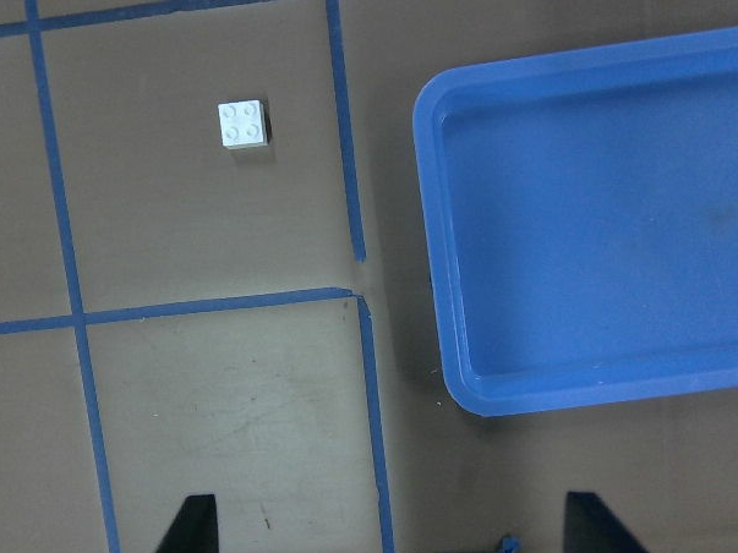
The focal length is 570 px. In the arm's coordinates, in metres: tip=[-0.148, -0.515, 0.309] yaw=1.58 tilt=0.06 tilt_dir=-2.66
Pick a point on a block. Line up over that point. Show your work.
Block: pixel (244, 124)
Spot straight below the gripper: (377, 341)
Error right in the picture ≈ -0.101 m
Error up in the picture ≈ 0.177 m
Picture right, in the arm's axes = (cos(yaw), sin(yaw)) = (cos(1.58), sin(1.58)) = (-0.009, 1.000)
Picture up, in the arm's axes = (-sin(yaw), cos(yaw)) = (-1.000, -0.009)
Move = error right × picture right + error up × picture up = -0.101 × (-0.009, 1.000) + 0.177 × (-1.000, -0.009) = (-0.176, -0.103) m
New position = tip + move = (-0.148, -0.515) + (-0.176, -0.103) = (-0.324, -0.618) m
Distance to move = √((-0.176)² + (-0.103)²) = 0.204 m
Lined up before the move (within 0.02 m)? 0.204 ≥ 0.02, so no
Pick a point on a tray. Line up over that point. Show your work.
Tray: pixel (590, 231)
Spot straight below the gripper: (377, 341)
Error right in the picture ≈ 0.172 m
Error up in the picture ≈ 0.086 m
Picture right, in the arm's axes = (cos(yaw), sin(yaw)) = (cos(1.58), sin(1.58)) = (-0.009, 1.000)
Picture up, in the arm's axes = (-sin(yaw), cos(yaw)) = (-1.000, -0.009)
Move = error right × picture right + error up × picture up = 0.172 × (-0.009, 1.000) + 0.086 × (-1.000, -0.009) = (-0.088, 0.171) m
New position = tip + move = (-0.148, -0.515) + (-0.088, 0.171) = (-0.236, -0.344) m
Distance to move = √((-0.088)² + 0.171²) = 0.192 m
Lined up before the move (within 0.02 m)? 0.192 ≥ 0.02, so no
